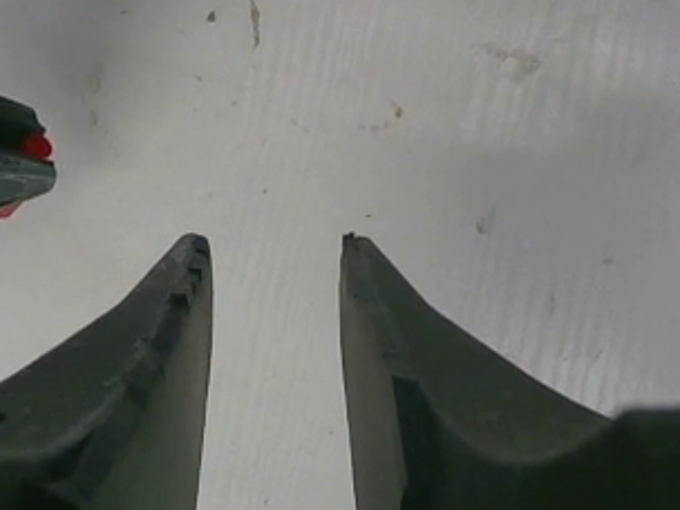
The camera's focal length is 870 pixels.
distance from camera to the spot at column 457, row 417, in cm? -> 7.6 centimeters
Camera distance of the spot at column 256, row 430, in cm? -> 30.8 centimeters
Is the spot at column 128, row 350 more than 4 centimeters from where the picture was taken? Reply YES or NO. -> YES
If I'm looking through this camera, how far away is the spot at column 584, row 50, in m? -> 0.245 meters
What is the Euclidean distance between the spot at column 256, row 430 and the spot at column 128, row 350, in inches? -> 8.7 inches
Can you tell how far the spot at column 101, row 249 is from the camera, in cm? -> 31.8 centimeters
